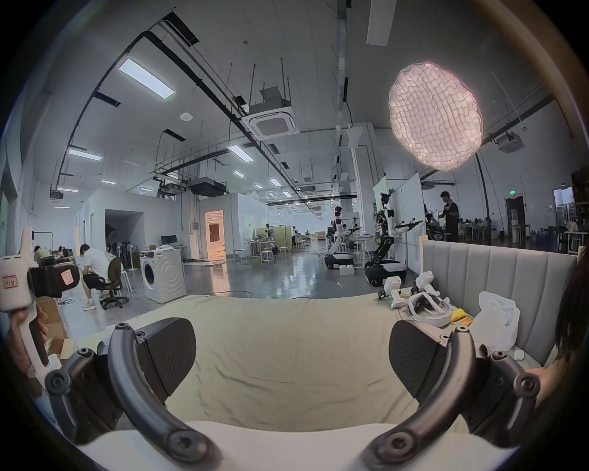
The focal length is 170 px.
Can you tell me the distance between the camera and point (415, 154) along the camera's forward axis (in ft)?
3.778

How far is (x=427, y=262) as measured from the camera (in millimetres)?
987

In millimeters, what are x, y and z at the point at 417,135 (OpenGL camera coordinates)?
(986, 807, -1013)

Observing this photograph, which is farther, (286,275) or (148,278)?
(286,275)

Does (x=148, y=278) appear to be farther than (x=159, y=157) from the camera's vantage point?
No

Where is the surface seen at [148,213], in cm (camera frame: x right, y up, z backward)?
(-623.1, 95.6, -566.6)

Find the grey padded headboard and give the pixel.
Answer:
(493, 273)

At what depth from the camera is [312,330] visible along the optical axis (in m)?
0.775

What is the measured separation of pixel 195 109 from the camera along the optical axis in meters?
4.069

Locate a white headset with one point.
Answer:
(430, 307)

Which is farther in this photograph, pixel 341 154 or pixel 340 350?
pixel 341 154

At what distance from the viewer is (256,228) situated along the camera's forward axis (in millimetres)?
8017

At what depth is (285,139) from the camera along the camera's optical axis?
22.227 ft

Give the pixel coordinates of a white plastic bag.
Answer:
[495, 318]

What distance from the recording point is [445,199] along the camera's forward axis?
314.3 centimetres

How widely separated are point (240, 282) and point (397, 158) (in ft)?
25.767

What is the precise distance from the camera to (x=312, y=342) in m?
0.668

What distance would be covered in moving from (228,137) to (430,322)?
25.059ft

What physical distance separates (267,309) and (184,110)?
6336mm

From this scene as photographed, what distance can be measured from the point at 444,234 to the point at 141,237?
32.520 feet
